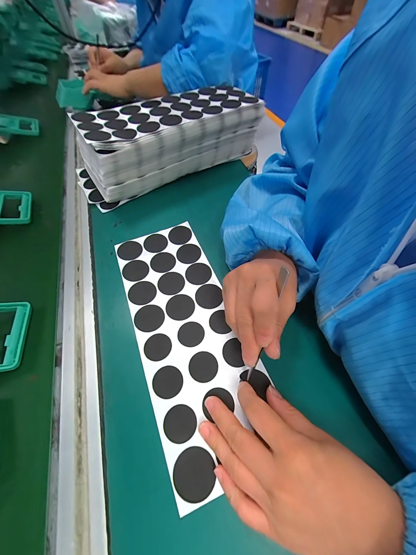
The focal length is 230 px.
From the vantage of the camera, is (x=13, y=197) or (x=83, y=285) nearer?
(x=83, y=285)

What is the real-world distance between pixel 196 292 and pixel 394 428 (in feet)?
0.702

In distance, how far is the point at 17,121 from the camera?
1.774 feet

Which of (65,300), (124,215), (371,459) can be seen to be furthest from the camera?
(124,215)

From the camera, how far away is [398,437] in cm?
17.2

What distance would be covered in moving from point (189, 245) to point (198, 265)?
38mm

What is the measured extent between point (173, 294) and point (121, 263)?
91 millimetres

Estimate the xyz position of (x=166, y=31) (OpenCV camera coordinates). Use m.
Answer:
(-0.107, -0.635, 0.585)

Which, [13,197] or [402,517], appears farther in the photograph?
[13,197]

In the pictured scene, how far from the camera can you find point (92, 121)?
339 mm

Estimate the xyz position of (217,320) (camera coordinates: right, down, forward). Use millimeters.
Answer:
(11, 49, 260)

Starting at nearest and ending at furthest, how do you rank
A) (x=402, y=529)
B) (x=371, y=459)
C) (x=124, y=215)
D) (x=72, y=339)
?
(x=402, y=529) → (x=371, y=459) → (x=72, y=339) → (x=124, y=215)

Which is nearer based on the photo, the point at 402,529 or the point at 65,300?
the point at 402,529

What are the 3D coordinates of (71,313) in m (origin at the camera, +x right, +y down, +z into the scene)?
(-0.163, 0.043, 0.271)

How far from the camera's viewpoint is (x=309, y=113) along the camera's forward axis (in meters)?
0.257

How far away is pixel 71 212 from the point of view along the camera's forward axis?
38.0 centimetres

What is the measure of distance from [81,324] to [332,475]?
26.2 centimetres

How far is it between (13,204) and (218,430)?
1.569ft

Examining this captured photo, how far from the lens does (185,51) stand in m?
0.477

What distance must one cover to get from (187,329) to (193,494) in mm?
137

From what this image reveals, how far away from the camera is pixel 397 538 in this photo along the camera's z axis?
0.416 ft

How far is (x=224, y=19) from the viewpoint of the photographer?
1.493ft

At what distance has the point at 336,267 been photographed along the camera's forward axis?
18.7 centimetres
